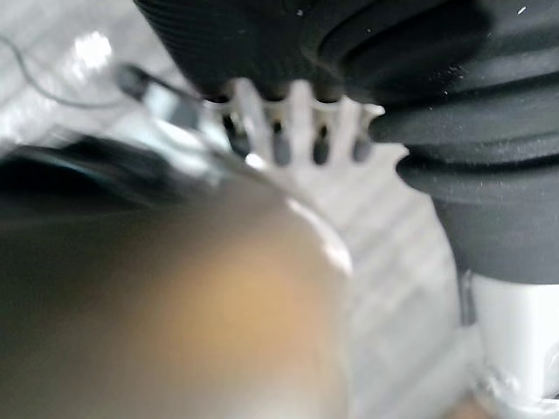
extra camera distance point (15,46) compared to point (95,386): 39.6 centimetres
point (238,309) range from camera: 11.0 centimetres
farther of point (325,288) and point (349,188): point (349,188)
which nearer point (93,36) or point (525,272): point (525,272)
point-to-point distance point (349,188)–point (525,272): 55.3 centimetres
